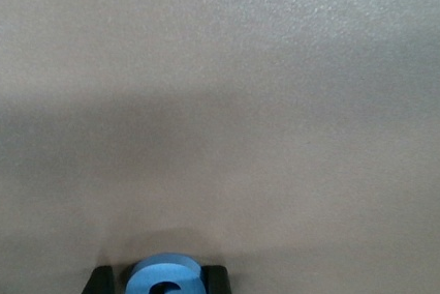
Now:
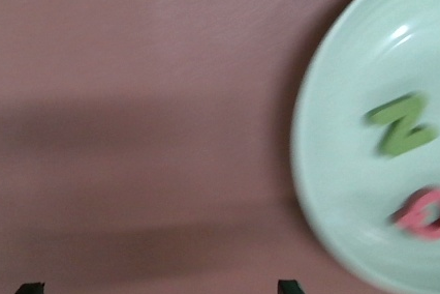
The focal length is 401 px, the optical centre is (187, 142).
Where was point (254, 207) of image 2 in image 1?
out of view
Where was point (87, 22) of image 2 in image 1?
out of view
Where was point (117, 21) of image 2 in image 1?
out of view
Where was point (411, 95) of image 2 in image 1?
out of view
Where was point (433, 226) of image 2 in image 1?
out of view
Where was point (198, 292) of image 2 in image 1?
out of view
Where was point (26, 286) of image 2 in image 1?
on the gripper
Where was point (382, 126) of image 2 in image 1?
out of view
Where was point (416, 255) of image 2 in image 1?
out of view
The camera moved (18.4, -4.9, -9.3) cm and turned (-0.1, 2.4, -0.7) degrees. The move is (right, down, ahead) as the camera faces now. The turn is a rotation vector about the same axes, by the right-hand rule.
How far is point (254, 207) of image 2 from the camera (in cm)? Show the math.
Match in image 1: out of view, so can't triangulate
Estimated depth ~ 24.4 cm
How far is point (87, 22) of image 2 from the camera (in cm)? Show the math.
Match in image 1: out of view, so can't triangulate
Estimated depth ~ 21.8 cm
